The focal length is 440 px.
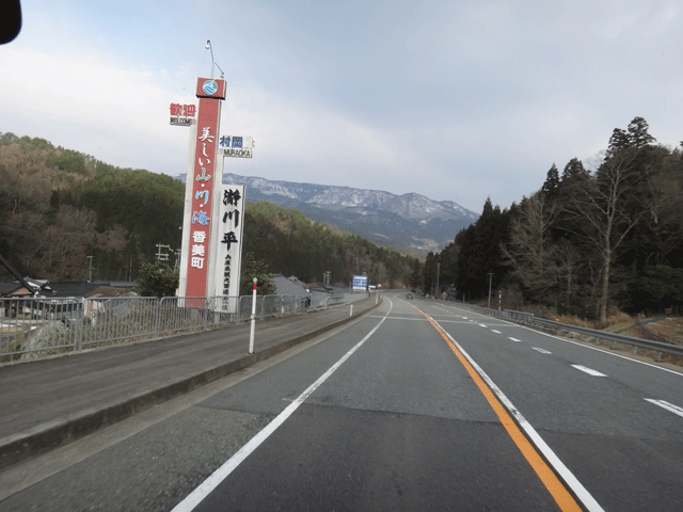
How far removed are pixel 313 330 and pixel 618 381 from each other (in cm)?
957

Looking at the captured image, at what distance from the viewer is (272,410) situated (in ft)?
17.9

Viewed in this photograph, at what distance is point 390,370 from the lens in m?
8.71

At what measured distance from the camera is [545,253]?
150ft

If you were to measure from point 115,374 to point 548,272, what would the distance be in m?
45.5

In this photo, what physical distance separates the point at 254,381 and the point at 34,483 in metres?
4.12

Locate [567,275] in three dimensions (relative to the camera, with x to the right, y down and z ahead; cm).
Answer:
(2227, 195, 4316)

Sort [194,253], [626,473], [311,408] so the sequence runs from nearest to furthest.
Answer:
[626,473]
[311,408]
[194,253]

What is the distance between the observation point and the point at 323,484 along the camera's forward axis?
3.34 metres

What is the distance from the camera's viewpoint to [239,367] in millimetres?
8391

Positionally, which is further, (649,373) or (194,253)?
(194,253)

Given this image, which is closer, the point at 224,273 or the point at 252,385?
the point at 252,385

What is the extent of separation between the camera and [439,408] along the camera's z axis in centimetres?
588

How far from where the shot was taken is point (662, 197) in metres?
34.1

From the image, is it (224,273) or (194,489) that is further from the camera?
(224,273)

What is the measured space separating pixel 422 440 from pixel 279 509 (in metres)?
2.05

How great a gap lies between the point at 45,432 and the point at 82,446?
1.15 ft

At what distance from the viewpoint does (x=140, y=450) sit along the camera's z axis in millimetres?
3988

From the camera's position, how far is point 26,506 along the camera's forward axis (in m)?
2.91

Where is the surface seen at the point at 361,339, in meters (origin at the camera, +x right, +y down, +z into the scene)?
(0.67, 2.86, 14.94)

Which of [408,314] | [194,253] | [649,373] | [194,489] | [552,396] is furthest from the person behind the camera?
[408,314]

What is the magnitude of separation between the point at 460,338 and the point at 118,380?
1274cm

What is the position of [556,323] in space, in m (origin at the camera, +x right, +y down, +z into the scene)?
(11.71, 3.69, 23.81)
